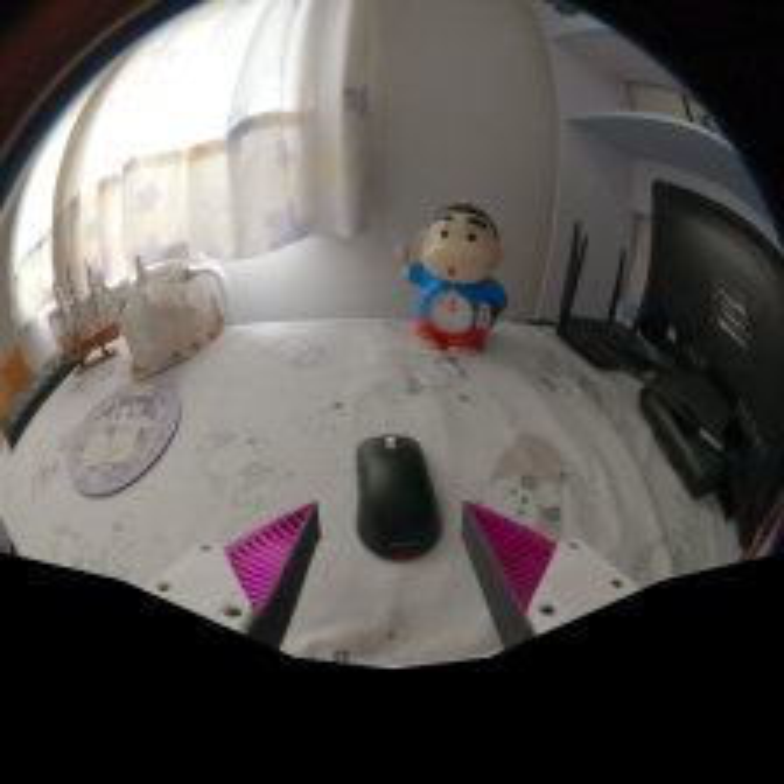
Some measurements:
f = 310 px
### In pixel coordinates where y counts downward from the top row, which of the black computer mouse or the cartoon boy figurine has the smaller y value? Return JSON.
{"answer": "the cartoon boy figurine"}

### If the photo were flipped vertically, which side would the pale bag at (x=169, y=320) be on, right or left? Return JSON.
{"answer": "left"}

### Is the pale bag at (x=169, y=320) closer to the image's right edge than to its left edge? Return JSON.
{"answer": "no"}

